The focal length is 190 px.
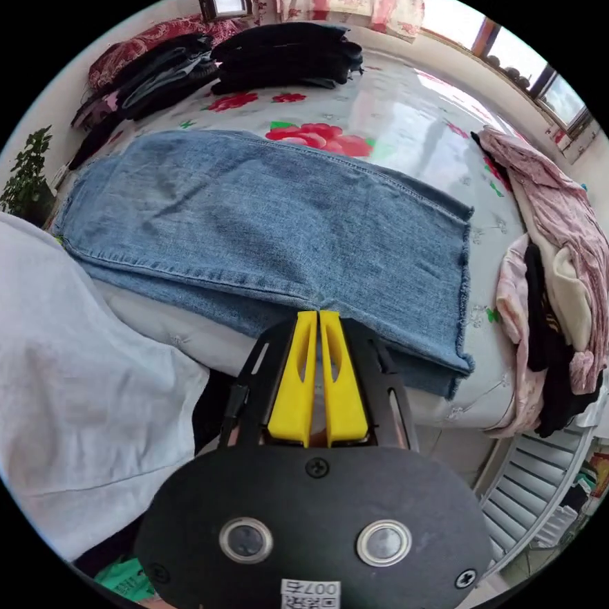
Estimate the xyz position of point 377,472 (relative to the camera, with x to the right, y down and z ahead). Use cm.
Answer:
(2.0, 4.5, 3.8)

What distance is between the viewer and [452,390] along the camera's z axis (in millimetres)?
182

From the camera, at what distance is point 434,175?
29.5cm

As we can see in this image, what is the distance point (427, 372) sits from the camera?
186 millimetres

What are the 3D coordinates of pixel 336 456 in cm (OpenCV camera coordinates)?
(0.9, 4.2, 4.3)

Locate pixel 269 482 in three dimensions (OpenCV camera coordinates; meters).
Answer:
(-0.010, 0.047, 0.038)

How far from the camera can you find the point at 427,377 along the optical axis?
0.609 feet

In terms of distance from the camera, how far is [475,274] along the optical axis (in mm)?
245

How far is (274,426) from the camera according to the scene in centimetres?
5.8

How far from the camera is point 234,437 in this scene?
0.182 feet

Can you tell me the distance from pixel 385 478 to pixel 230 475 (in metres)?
0.04

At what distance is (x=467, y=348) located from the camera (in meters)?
0.21

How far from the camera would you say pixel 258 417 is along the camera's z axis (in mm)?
61
